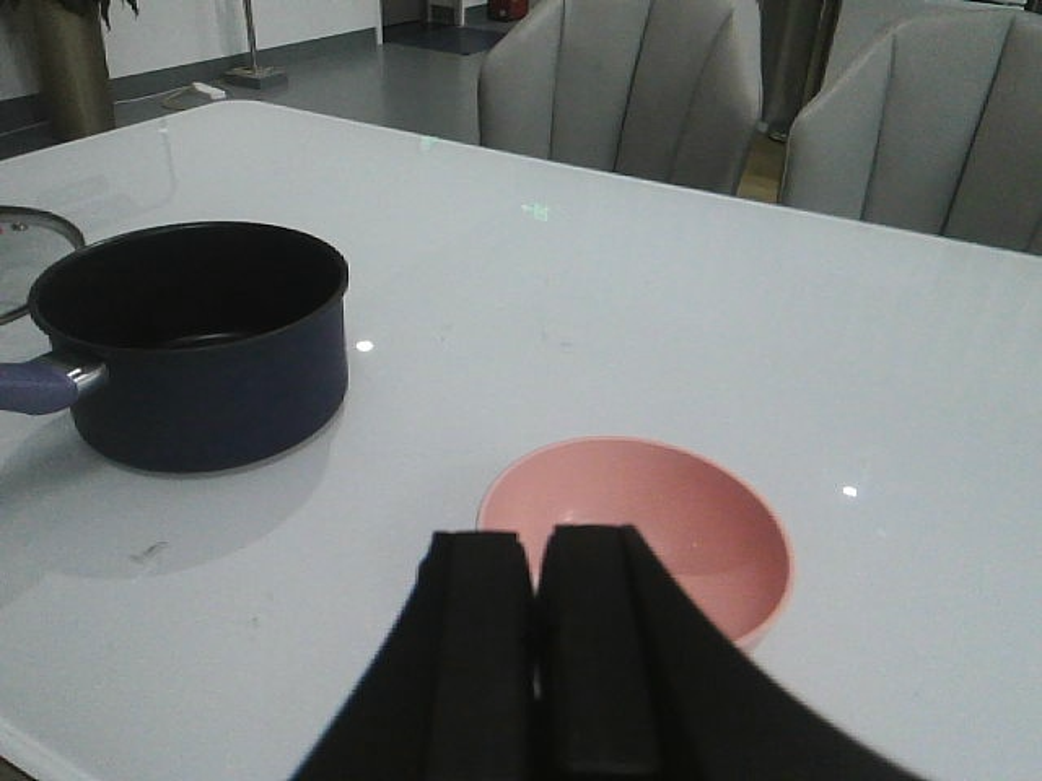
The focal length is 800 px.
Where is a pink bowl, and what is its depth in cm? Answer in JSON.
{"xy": [704, 521], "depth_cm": 39.4}
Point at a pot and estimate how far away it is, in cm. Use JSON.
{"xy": [197, 358], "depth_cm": 40.5}
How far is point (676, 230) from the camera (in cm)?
80.2
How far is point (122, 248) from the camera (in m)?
0.503
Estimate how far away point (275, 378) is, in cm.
43.6
